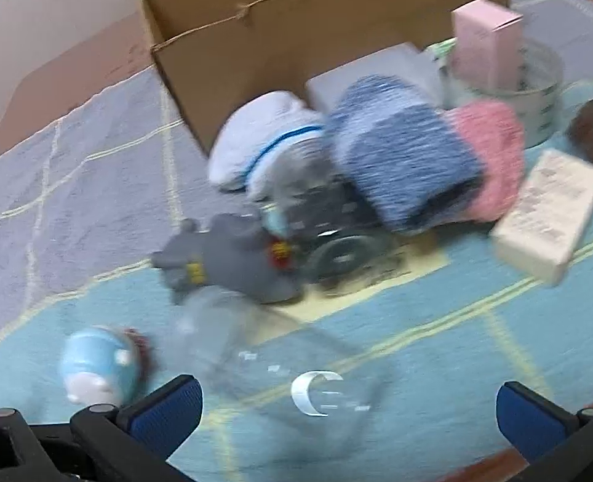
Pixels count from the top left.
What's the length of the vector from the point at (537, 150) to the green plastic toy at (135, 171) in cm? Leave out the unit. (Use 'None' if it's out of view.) None
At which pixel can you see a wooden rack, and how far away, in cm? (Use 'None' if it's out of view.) None
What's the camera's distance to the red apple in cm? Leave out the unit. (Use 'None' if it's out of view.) None
Depth of the point at (227, 100) from the viewer in cm? Leave out the unit. 32
closer to camera: the point at (438, 0) or the blue-and-white round toy? (Use 'None' if it's out of view.) blue-and-white round toy
From where the camera is, is the point at (559, 346) the more distant one compared to the point at (294, 319)? No.
